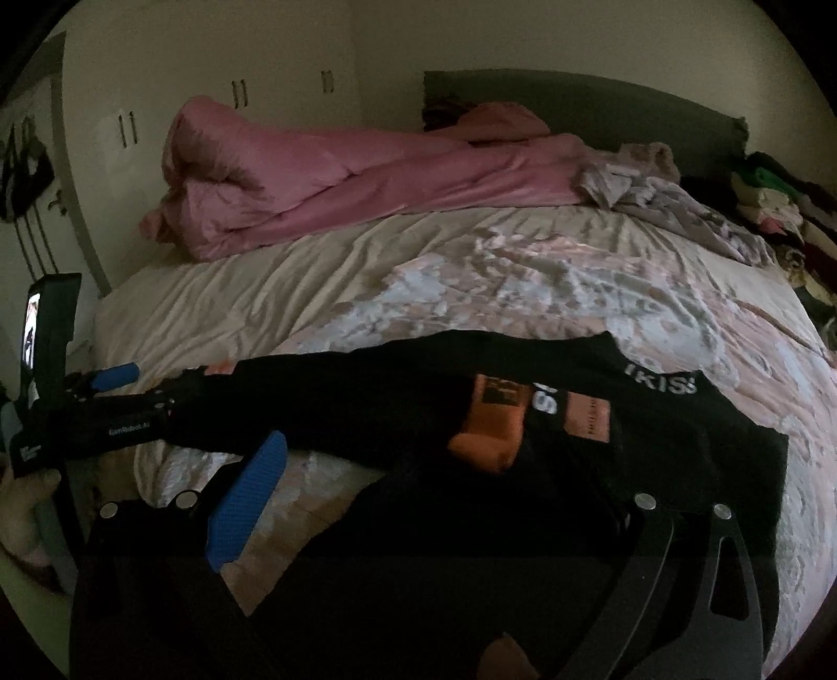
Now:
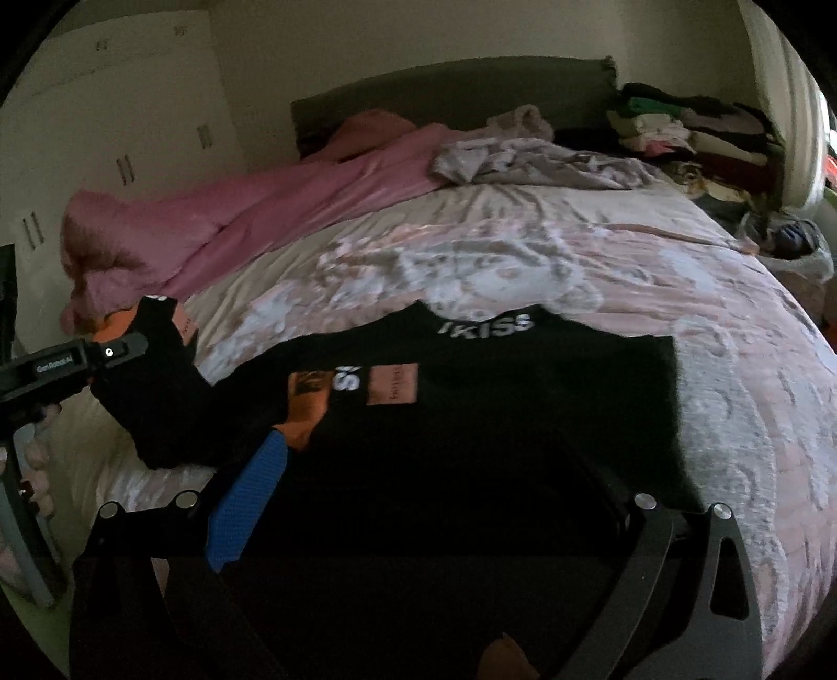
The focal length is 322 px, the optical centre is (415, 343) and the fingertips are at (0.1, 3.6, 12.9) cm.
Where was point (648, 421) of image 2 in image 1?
[763, 506]
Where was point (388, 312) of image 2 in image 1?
[572, 333]
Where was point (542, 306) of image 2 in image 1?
[703, 373]
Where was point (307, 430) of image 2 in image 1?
[510, 452]
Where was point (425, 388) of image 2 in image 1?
[615, 429]
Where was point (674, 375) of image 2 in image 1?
[784, 471]
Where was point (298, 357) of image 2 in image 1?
[479, 354]
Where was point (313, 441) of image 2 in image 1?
[512, 465]
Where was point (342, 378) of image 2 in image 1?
[542, 398]
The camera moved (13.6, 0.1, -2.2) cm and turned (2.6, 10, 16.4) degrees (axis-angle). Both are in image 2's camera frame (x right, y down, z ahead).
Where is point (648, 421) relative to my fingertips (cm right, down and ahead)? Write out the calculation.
Match in image 1: (763, 506)
Lens distortion: too large to triangulate
Depth by eye ≈ 19.0 cm
Right of the camera ≈ 17.6 cm
Down from the camera ≈ 5.9 cm
From the fingertips = (right, down, depth) - fingertips = (17.6, 5.9, 19.0) - (0.1, 3.6, 12.9) = (17.5, 2.3, 6.1) cm
Between the fingers? no
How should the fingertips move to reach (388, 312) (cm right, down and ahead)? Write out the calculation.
Match in image 1: (572, 333)
Lens distortion: too large to triangulate
Depth by eye ≈ 37.7 cm
Right of the camera = (x - centre x) × depth / focal length = (388 - 415) × 37.7 / 322 = -3.2 cm
Down from the camera = (y - centre y) × depth / focal length = (312 - 343) × 37.7 / 322 = -3.6 cm
From the fingertips = (right, down, depth) - fingertips = (-3.2, -3.6, 37.7) - (0.1, 3.6, 12.9) = (-3.3, -7.2, 24.8) cm
Between the fingers? no
